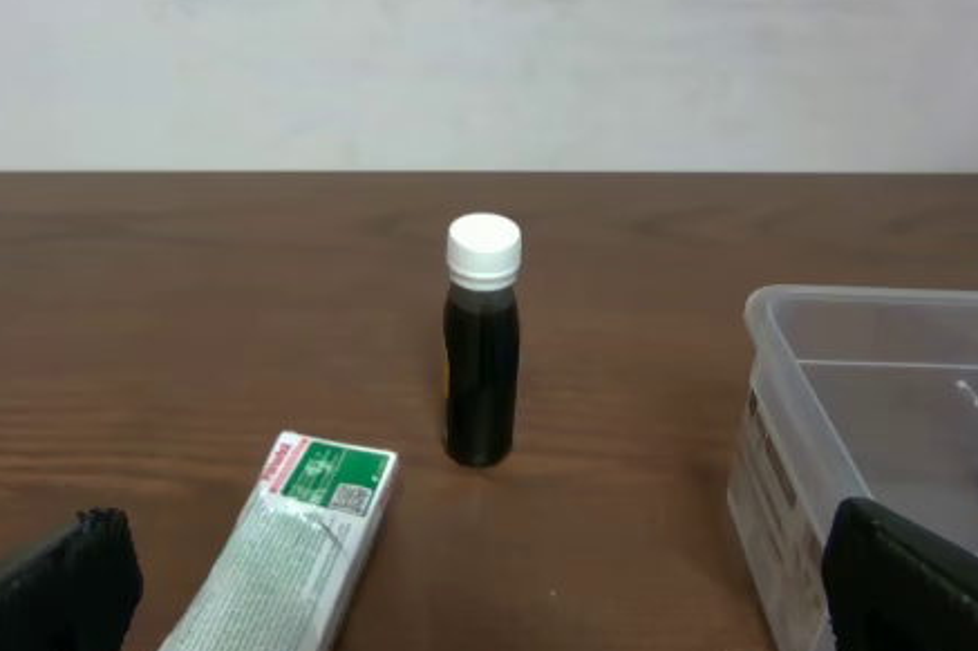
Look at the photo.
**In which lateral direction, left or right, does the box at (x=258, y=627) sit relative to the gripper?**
left

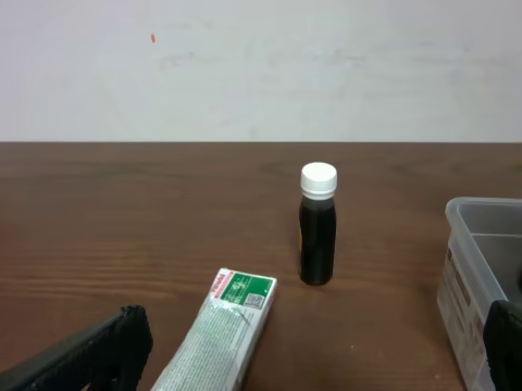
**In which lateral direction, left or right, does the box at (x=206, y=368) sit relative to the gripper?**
left

